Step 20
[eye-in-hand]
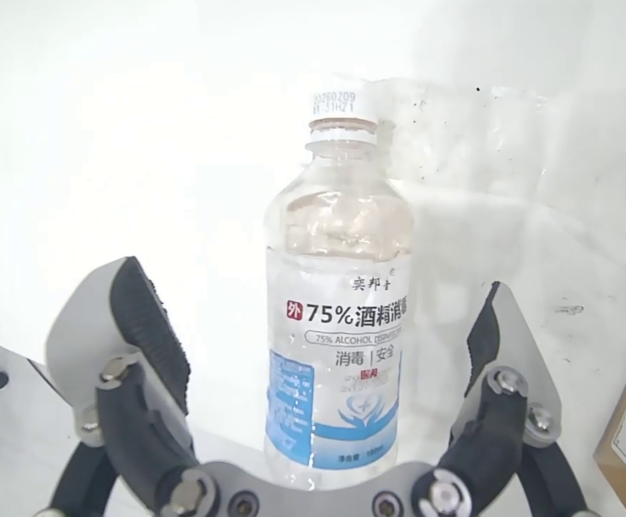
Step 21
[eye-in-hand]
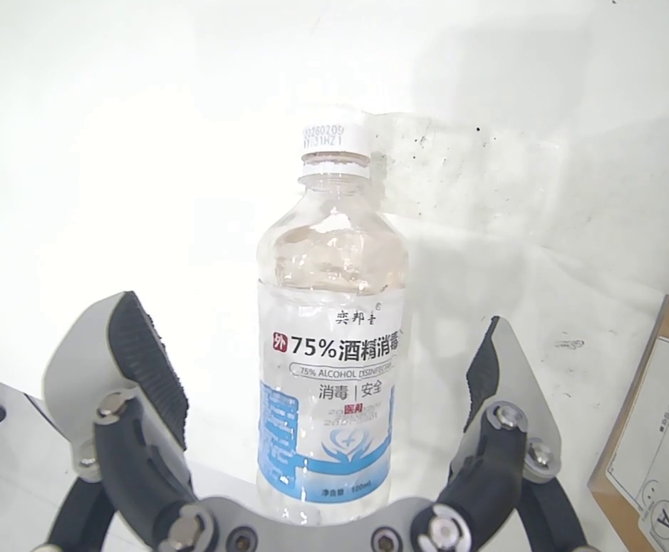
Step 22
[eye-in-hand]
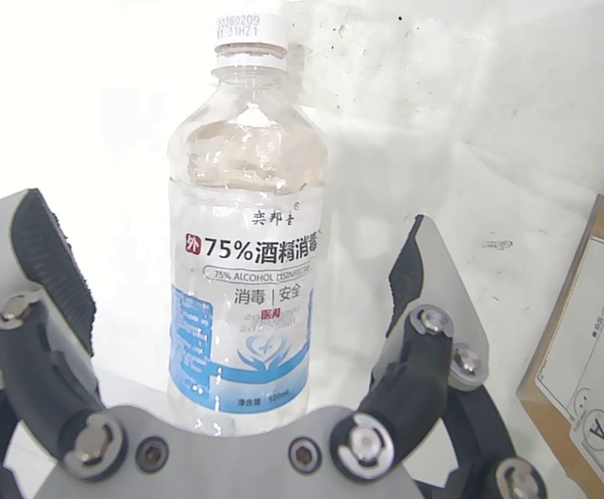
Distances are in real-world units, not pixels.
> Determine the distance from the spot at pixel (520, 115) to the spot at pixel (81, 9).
They're about 8.7 inches apart.
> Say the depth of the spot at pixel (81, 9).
I'd say 6.1 inches.
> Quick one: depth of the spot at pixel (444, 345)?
It's roughly 3.8 inches from the lens.
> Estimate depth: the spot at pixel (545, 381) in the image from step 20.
3.4 inches, roughly.
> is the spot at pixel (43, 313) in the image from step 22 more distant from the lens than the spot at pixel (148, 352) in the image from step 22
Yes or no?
No
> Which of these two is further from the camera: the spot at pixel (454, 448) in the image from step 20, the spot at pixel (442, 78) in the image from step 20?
The spot at pixel (442, 78) in the image from step 20 lies farther out.
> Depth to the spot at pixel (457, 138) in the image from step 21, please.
6.6 inches.
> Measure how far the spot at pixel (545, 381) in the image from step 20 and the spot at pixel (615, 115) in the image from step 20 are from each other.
roughly 5.2 inches
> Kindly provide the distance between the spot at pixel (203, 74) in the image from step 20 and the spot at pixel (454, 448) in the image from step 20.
About 8.0 inches apart.
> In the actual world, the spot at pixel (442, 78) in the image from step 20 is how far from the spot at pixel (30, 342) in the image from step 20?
Just about 13.4 inches.
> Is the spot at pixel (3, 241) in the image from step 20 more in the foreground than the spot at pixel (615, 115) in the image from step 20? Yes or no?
No
